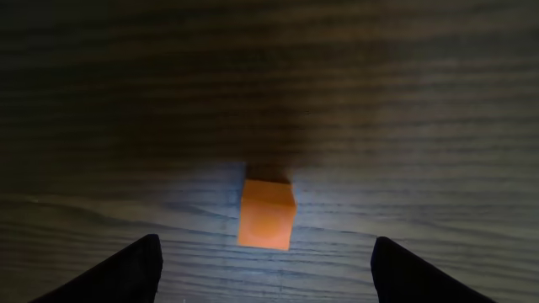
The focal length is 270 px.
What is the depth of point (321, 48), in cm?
13.9
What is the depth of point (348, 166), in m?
0.15
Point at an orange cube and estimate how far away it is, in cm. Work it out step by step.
Position in the image: (268, 202)
Edges: (264, 248), (271, 182)
Apparent size = √((271 - 264)² + (248 - 182)²) = 66 px
Real size ≈ 3.4 cm
Depth = focal length × real size / apparent size = 270 × 3.4 / 66 = 13.9 cm
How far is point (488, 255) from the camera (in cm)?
16.6
